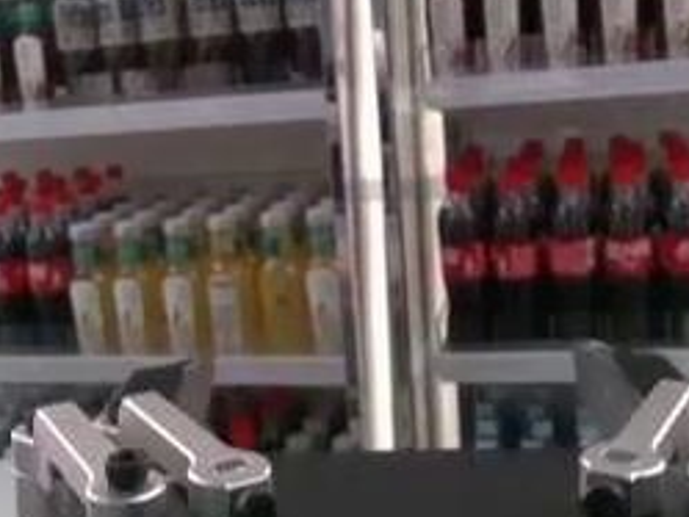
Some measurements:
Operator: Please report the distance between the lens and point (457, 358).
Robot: 1.20m
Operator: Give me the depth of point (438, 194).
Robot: 1.24m
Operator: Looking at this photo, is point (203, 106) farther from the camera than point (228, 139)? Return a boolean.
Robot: False
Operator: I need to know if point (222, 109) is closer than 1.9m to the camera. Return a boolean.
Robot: True
